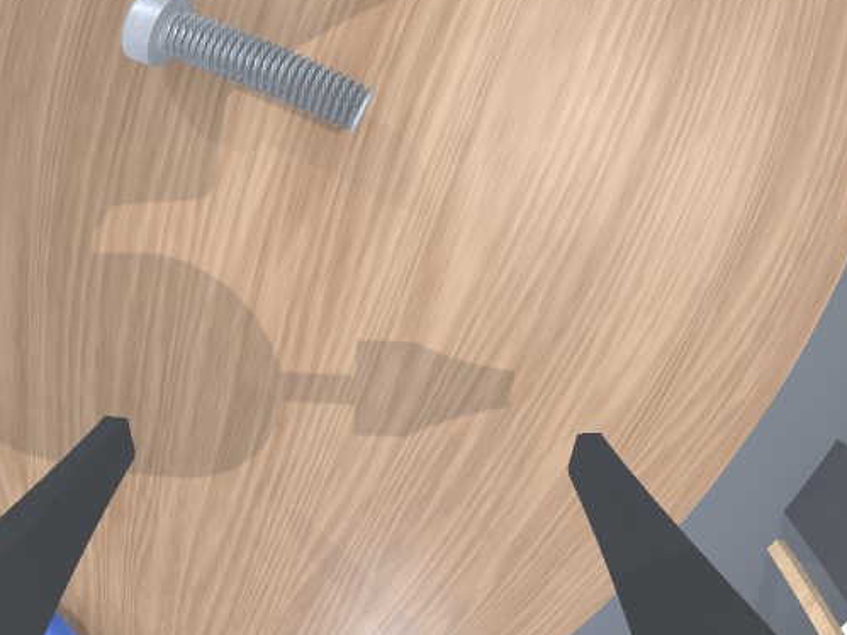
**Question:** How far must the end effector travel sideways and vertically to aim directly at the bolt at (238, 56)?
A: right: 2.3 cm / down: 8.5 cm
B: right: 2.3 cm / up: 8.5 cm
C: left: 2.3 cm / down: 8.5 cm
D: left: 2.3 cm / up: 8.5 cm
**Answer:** D

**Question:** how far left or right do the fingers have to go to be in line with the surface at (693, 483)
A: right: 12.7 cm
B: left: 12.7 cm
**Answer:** A

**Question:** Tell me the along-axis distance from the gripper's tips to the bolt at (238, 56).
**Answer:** 1.5 cm

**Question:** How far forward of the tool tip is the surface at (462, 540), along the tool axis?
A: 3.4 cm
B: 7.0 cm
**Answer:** A

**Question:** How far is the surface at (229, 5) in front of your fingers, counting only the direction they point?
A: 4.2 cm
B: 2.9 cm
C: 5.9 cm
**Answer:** B

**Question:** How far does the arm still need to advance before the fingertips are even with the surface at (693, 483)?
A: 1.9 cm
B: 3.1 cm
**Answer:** B

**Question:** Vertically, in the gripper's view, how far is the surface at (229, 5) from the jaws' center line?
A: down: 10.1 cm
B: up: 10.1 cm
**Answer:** B

